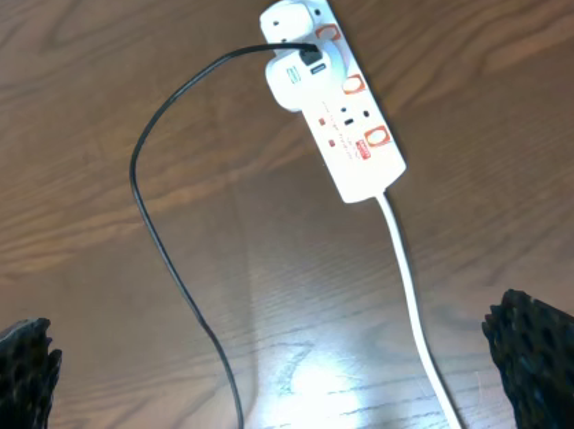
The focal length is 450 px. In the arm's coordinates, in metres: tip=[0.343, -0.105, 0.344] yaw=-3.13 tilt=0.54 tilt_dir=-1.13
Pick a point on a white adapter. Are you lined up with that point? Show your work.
White adapter: pixel (317, 81)
Where the gripper would land: (343, 238)
Gap right in the image ≈ -0.017 m
Gap up in the image ≈ 0.139 m
Image right, in the arm's axes = (cos(yaw), sin(yaw)) = (cos(-3.13), sin(-3.13)) = (-1.000, -0.012)
Image up, in the arm's axes = (-sin(yaw), cos(yaw)) = (0.012, -1.000)
Move = gap right × image right + gap up × image up = -0.017 × (-1.000, -0.012) + 0.139 × (0.012, -1.000) = (0.019, -0.139) m
Goal = tip + move = (0.343, -0.105) + (0.019, -0.139) = (0.362, -0.244) m
Distance to move = √(0.019² + (-0.139)²) = 0.140 m
Lined up (within 0.02 m)? 0.140 ≥ 0.02, so no
